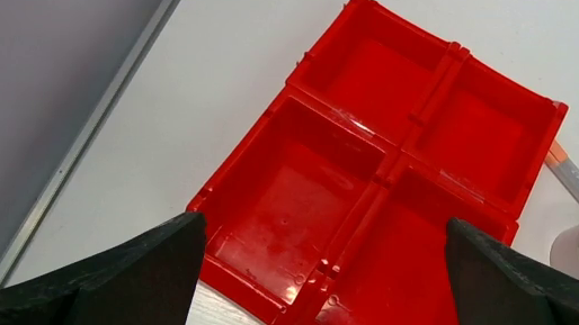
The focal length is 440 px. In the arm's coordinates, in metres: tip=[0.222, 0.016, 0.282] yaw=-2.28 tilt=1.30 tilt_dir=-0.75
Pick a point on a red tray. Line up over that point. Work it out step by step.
Red tray: at (391, 135)
Spot straight below the gripper: (292, 307)
Gap right in the picture ≈ 0.080 m
Gap up in the picture ≈ 0.146 m
Picture right, in the arm's axes = (cos(yaw), sin(yaw)) = (cos(-2.28), sin(-2.28)) = (-0.651, -0.759)
Picture up, in the arm's axes = (-sin(yaw), cos(yaw)) = (0.759, -0.651)
Move = gap right * picture right + gap up * picture up = 0.080 * (-0.651, -0.759) + 0.146 * (0.759, -0.651) = (0.059, -0.156) m
New position = tip + move = (0.222, 0.016) + (0.059, -0.156) = (0.281, -0.140) m
Distance to move = sqrt(0.059^2 + (-0.156)^2) = 0.167 m
Already lined up (within 0.02 m)? 0.167 >= 0.02, so no
